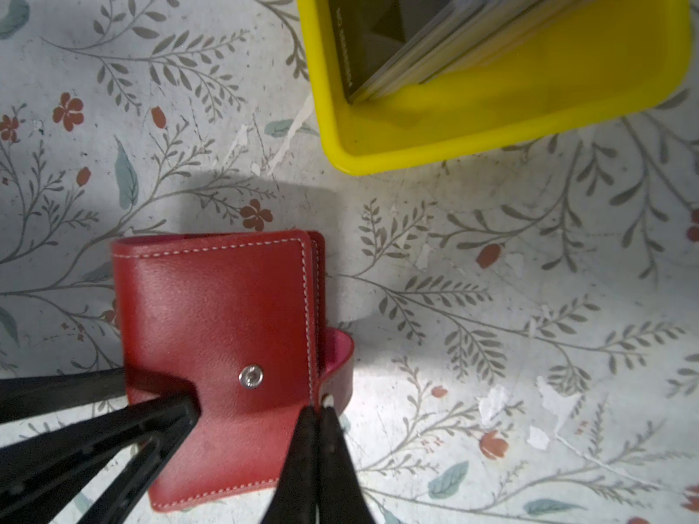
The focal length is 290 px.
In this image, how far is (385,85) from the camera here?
0.357ft

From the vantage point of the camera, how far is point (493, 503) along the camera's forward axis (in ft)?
0.471

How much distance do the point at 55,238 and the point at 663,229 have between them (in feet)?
0.890

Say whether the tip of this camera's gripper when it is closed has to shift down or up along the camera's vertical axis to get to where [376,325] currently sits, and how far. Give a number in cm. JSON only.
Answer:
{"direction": "up", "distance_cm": 2.2}

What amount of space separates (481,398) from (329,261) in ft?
0.288

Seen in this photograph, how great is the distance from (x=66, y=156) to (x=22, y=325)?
0.092 meters

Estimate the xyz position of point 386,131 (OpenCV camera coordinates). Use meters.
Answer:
(0.014, -0.051, 0.122)

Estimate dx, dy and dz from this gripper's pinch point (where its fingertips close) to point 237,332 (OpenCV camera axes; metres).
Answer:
(-0.031, -0.024, 0.011)

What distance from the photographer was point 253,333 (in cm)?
10.7

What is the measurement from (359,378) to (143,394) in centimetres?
8.8

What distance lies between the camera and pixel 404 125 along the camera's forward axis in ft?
0.398

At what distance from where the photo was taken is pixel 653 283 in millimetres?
128

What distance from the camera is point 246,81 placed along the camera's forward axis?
4.86 inches

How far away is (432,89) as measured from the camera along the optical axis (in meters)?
0.119

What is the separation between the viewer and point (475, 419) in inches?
5.47

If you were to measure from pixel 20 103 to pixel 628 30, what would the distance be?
0.243 m

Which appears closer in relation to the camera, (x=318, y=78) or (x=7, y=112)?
(x=318, y=78)

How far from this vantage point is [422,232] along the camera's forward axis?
0.129 meters

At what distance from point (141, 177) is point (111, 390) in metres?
0.089

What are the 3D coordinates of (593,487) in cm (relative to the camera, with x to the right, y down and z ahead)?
(10.4, 9.1, 14.0)

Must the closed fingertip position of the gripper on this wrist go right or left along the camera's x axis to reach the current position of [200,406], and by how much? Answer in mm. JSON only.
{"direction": "left", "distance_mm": 46}

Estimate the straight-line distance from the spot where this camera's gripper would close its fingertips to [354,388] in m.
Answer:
0.046

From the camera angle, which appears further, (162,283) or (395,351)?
(395,351)

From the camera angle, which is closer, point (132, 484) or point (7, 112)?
point (132, 484)

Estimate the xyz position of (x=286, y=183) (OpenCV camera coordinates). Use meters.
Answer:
(-0.029, -0.033, 0.128)
